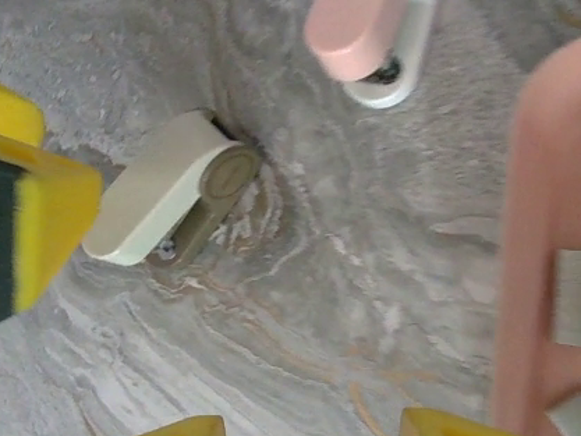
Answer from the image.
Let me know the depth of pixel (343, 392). 0.19m.
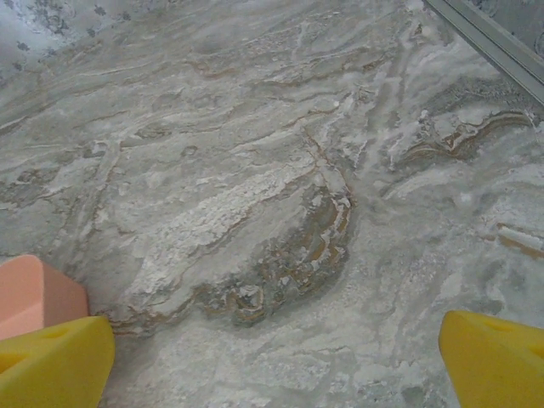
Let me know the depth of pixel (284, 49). 0.31m.
